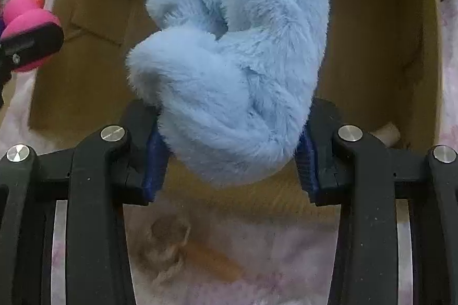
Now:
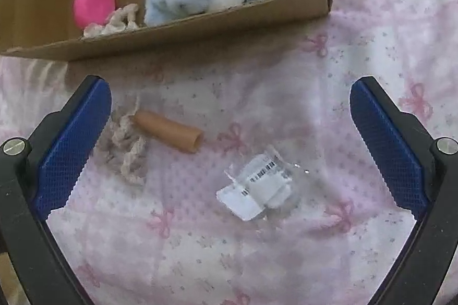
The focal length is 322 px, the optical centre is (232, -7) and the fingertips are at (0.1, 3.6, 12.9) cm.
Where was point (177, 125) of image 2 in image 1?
[219, 256]
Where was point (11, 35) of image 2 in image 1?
[49, 112]
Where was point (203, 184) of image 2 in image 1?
out of view
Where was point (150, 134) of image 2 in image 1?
[191, 258]
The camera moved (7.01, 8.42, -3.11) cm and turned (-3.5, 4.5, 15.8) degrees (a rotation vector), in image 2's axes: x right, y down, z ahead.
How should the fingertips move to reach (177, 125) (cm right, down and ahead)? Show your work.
Same point in image 1: (219, 256)
Lens distortion: too large to triangulate
Depth by eye: about 21.8 cm
Right of the camera: about -4.0 cm
Down from the camera: about 9.6 cm
From the fingertips = (right, down, depth) - fingertips = (-4.0, 9.6, 21.8) - (0.1, 3.6, 12.9) = (-4.1, 6.0, 8.9) cm
Is that point where the fingertips would close? no
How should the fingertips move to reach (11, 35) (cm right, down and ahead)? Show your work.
Same point in image 1: (49, 112)
Lens distortion: too large to triangulate
Depth by eye: about 25.2 cm
Right of the camera: about -21.0 cm
Down from the camera: about 4.1 cm
From the fingertips = (right, down, depth) - fingertips = (-21.0, 4.1, 25.2) - (0.1, 3.6, 12.9) = (-21.1, 0.5, 12.3) cm
Is that point where the fingertips would close? no
